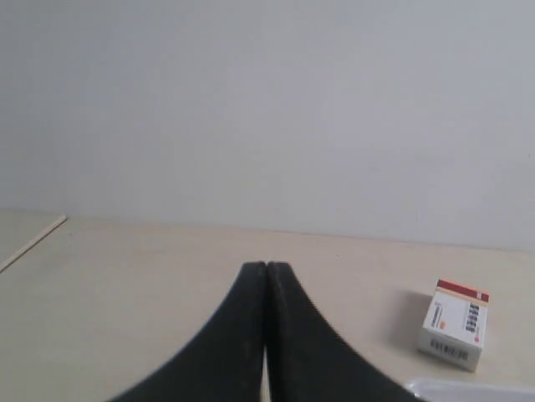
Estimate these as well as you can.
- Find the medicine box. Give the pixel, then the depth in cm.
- x=456, y=325, 45.2cm
